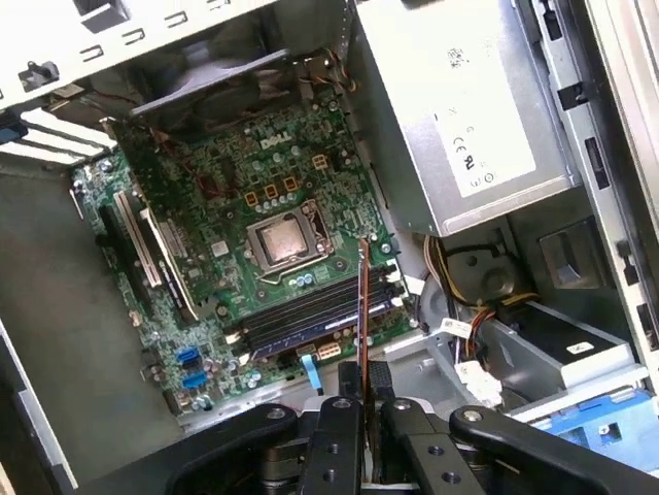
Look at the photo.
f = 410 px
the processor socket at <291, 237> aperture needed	2.6 inches
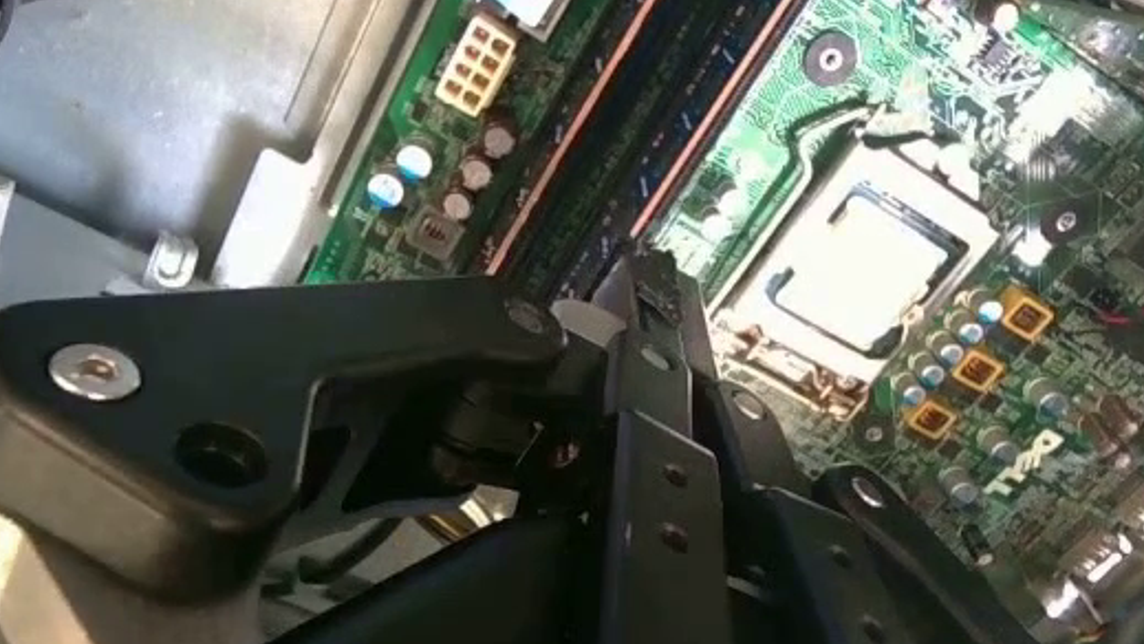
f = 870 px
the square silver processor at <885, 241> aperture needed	2.2 inches
